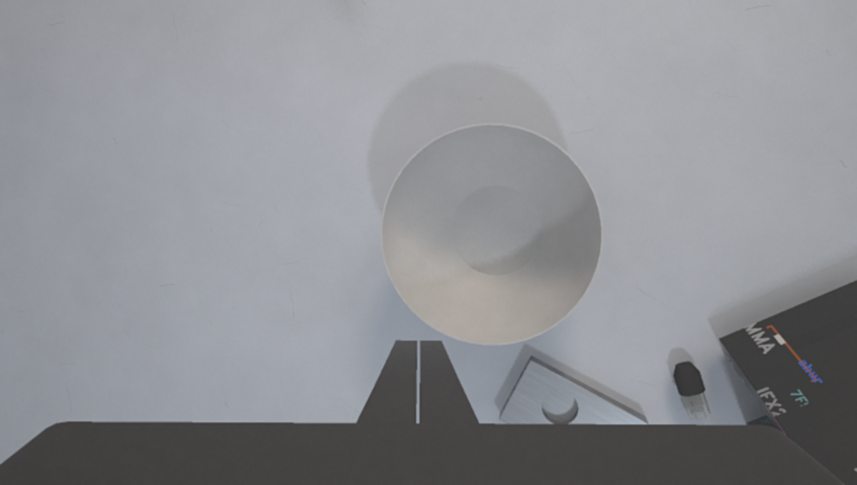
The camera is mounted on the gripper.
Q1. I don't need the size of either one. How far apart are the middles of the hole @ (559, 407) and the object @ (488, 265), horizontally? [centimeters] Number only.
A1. 11.6

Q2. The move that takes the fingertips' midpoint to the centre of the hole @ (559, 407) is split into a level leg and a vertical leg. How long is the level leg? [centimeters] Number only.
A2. 9.5

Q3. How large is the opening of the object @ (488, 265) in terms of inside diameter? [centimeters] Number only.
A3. 12.0

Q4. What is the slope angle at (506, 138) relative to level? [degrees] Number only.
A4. 64

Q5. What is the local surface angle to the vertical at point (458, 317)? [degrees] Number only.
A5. 28

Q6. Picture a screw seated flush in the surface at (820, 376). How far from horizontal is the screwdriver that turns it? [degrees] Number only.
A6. 38

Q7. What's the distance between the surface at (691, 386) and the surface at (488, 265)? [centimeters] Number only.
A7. 13.8

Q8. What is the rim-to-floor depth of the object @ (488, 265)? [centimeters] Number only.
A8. 4.8

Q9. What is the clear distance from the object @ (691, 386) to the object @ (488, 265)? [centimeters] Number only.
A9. 8.0

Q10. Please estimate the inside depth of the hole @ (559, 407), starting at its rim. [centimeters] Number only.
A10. 0.6

